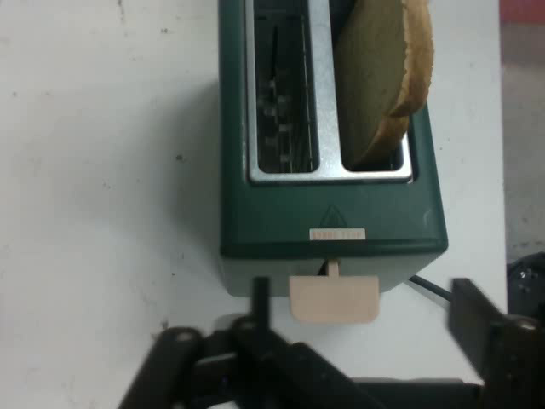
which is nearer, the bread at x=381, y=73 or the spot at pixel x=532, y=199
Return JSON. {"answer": "bread at x=381, y=73"}
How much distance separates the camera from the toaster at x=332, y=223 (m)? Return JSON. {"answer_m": 0.279}
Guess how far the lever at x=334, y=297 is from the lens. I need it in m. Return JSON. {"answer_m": 0.279}
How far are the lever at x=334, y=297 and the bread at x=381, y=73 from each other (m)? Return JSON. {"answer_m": 0.124}
